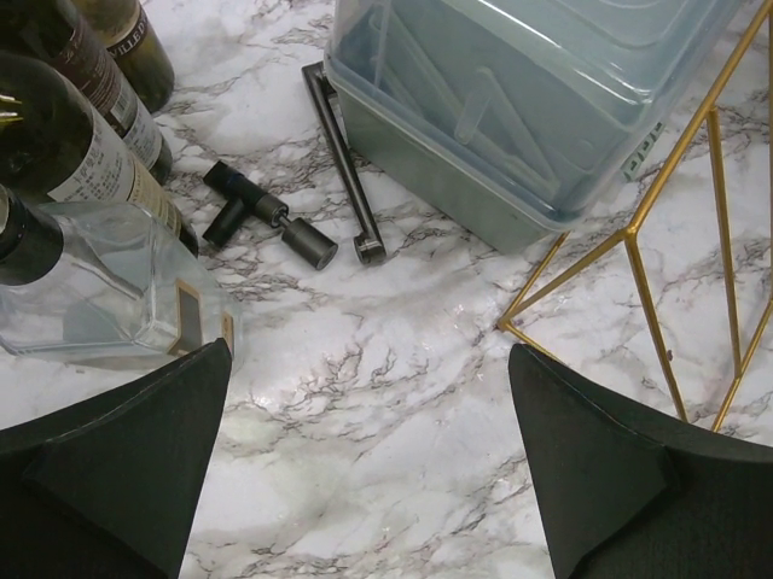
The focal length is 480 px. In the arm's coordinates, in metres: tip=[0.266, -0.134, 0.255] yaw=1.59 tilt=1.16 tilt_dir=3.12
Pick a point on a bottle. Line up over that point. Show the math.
Bottle: at (50, 30)
Going straight down, the gripper lands at: (358, 402)
Gap right in the picture ≈ -0.171 m
Gap up in the picture ≈ 0.184 m
Picture right, in the arm's axes = (cos(yaw), sin(yaw)) = (cos(1.59), sin(1.59)) = (-0.019, 1.000)
Picture up, in the arm's axes = (-sin(yaw), cos(yaw)) = (-1.000, -0.019)
Move = gap right × picture right + gap up × picture up = -0.171 × (-0.019, 1.000) + 0.184 × (-1.000, -0.019) = (-0.181, -0.174) m
Target = tip + move = (0.266, -0.134) + (-0.181, -0.174) = (0.085, -0.308) m
Distance to move = √((-0.181)² + (-0.174)²) = 0.251 m
Lined up already (within 0.02 m)? 0.251 ≥ 0.02, so no
